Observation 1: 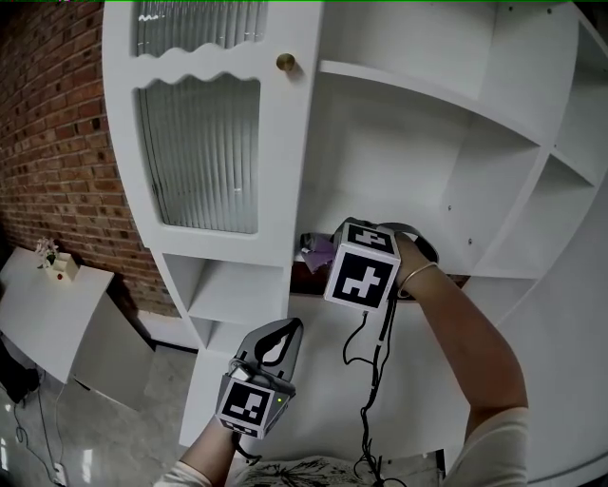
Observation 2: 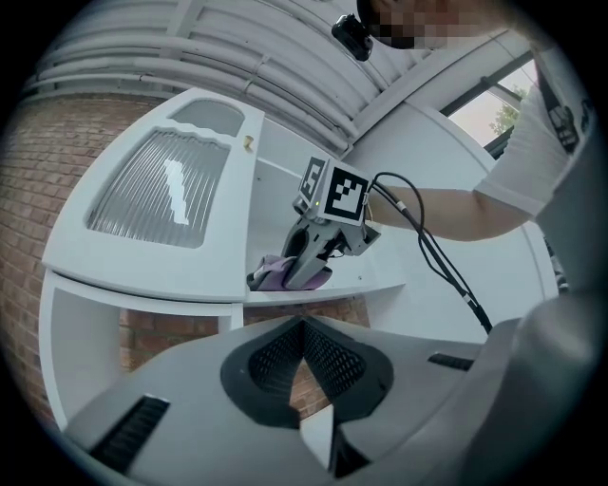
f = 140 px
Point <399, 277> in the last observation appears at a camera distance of 23.7 inches.
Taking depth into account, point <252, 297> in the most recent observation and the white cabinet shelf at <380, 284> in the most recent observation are 15.9 inches apart.
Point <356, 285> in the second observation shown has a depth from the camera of 18.6 inches.
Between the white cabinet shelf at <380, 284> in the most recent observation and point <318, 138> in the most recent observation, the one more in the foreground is the white cabinet shelf at <380, 284> in the most recent observation.
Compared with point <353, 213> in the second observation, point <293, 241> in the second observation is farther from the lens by 3.2 inches.
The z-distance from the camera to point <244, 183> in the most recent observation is 9.5 inches.
